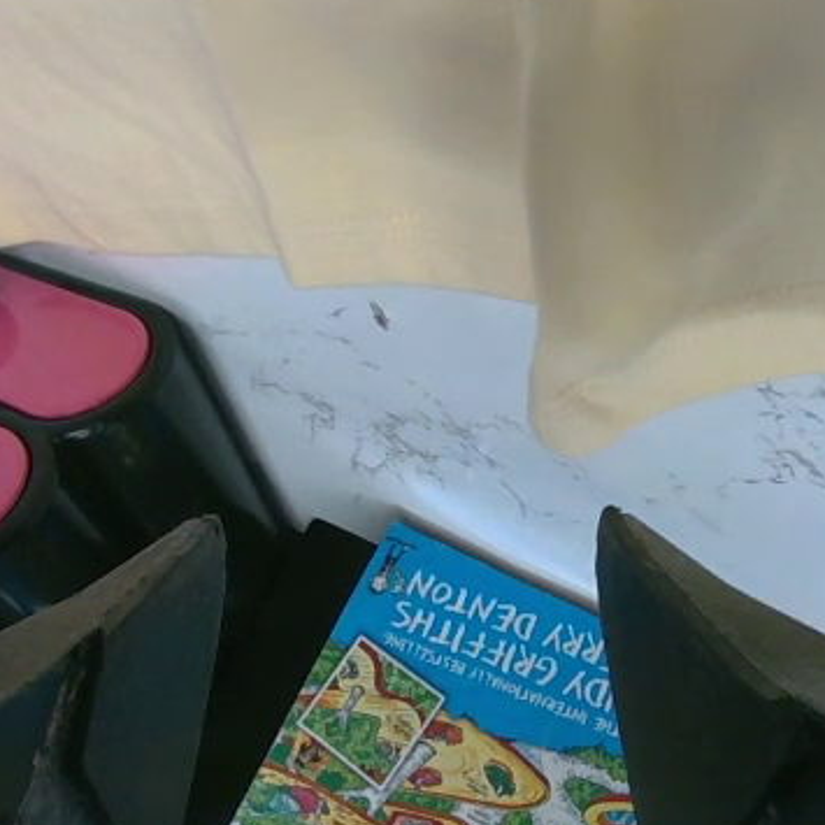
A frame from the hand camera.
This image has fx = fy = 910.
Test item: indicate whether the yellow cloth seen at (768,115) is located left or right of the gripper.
right
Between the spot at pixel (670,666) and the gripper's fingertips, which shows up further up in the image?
the gripper's fingertips
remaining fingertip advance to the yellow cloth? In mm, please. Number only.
55
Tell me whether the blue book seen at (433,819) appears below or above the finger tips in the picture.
below
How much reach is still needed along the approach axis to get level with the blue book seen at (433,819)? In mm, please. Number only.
8
